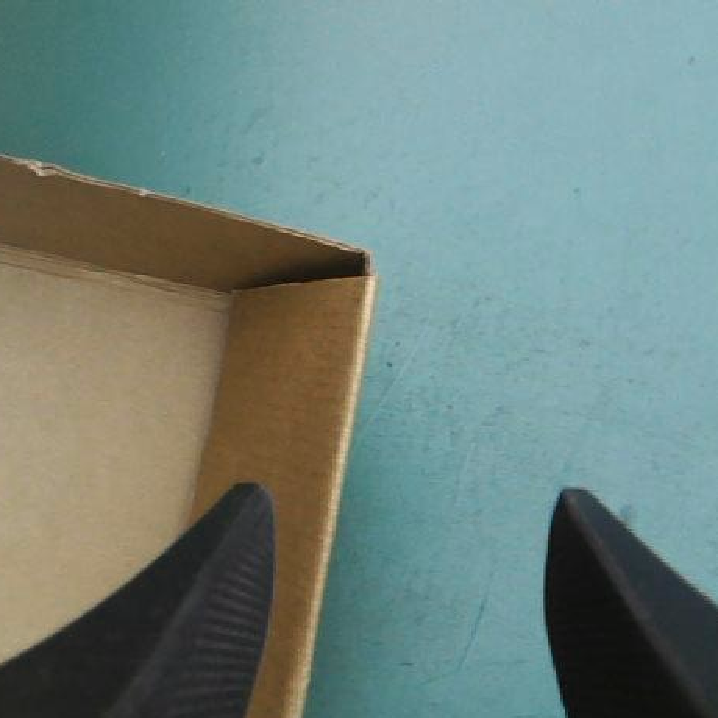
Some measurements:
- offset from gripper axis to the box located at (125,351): 115 millimeters to the left, 44 millimeters down
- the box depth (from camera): 317 millimeters
